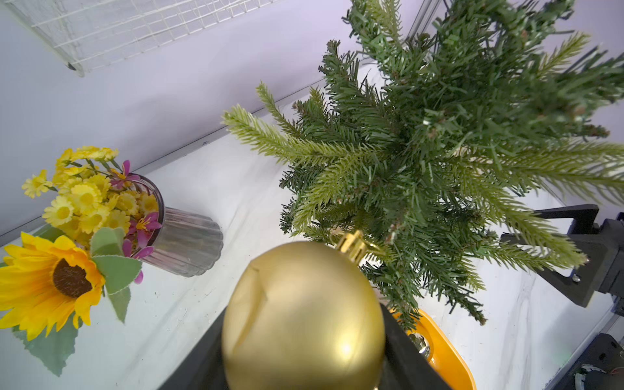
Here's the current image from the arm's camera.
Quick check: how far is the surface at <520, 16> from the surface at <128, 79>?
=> roughly 45.6 centimetres
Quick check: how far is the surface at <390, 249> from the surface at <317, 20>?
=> roughly 46.0 centimetres
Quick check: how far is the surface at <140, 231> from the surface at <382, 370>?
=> roughly 23.2 centimetres
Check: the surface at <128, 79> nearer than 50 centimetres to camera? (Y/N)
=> Y
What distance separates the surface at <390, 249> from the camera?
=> roughly 18.0 centimetres
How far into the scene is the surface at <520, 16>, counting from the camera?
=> roughly 10.3 centimetres
